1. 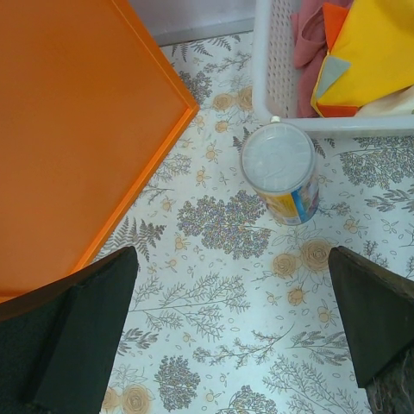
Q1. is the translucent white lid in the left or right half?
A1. right

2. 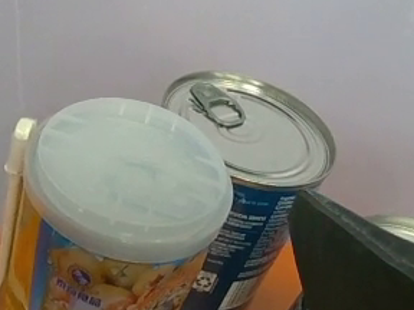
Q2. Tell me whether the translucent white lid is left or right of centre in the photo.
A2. left

